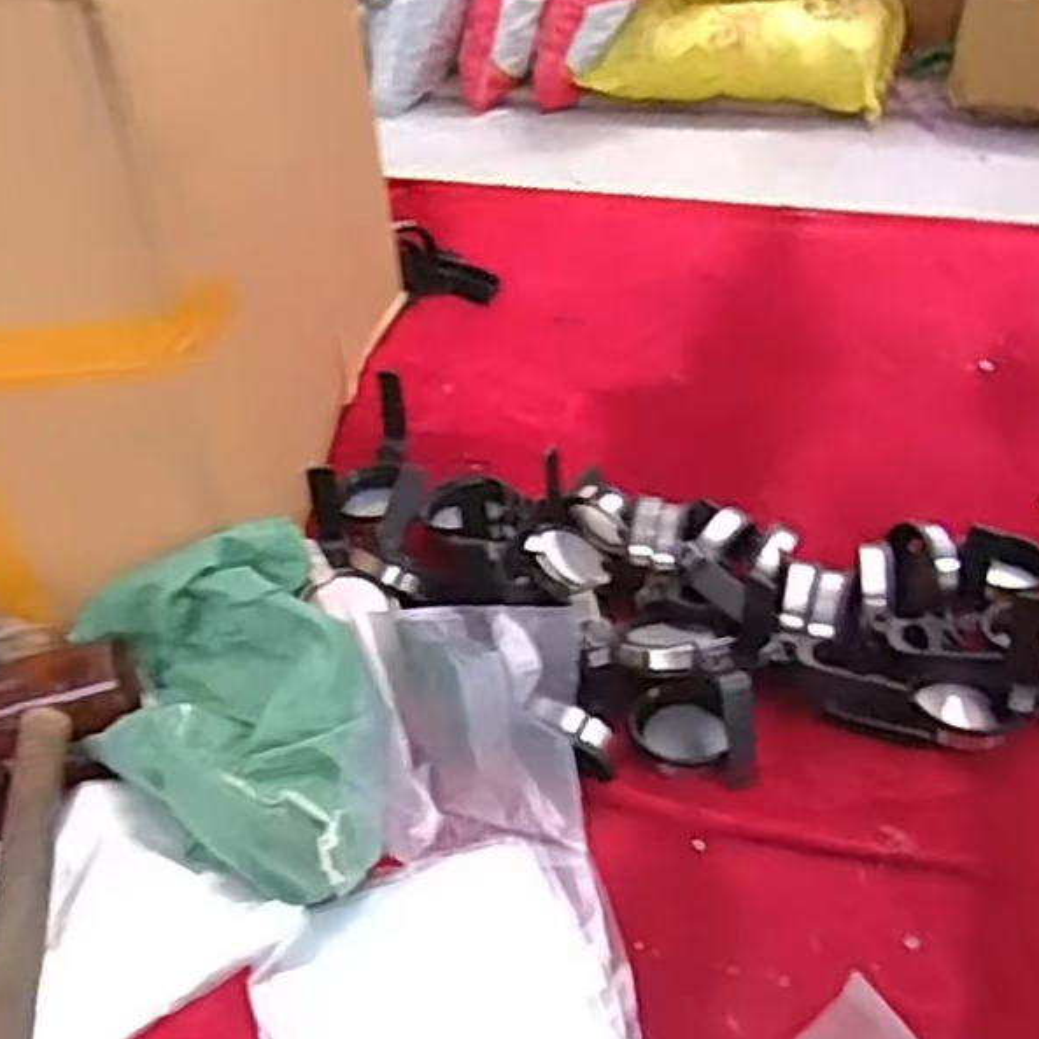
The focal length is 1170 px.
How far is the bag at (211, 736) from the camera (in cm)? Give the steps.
Edges: (267, 518), (267, 900)
Real span: about 21.2 cm
Apparent span = 900 - 518 = 382 px
Distance from the camera = focal length * real span / apparent span = 1170 * 21.2 / 382 = 64.9 cm
